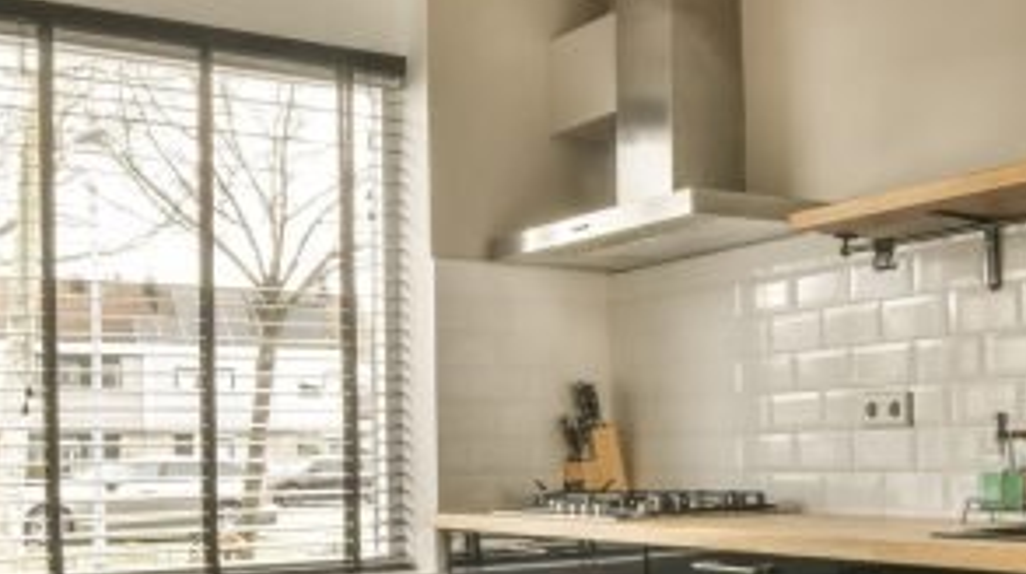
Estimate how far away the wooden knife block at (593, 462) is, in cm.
434.0
